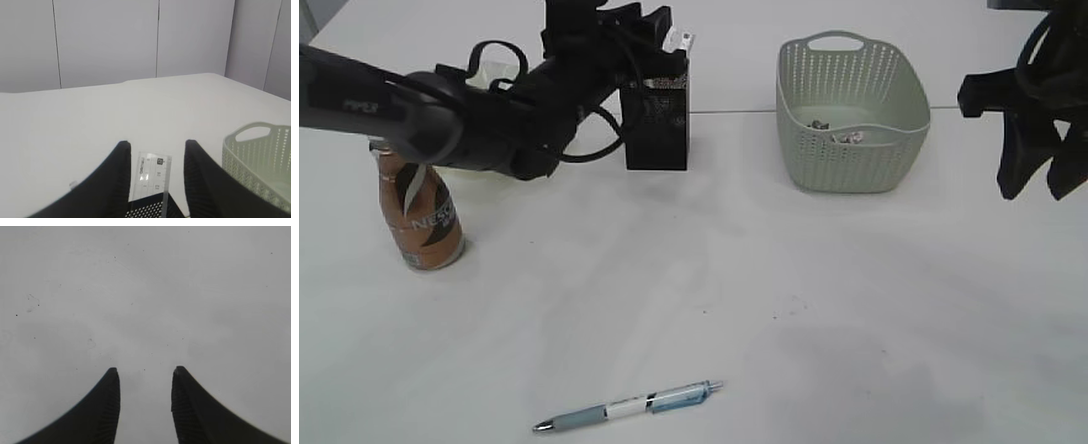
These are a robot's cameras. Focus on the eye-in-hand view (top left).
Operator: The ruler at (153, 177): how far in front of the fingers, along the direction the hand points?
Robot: 5.4 centimeters or so.
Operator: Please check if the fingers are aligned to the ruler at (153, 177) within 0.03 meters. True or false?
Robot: False.
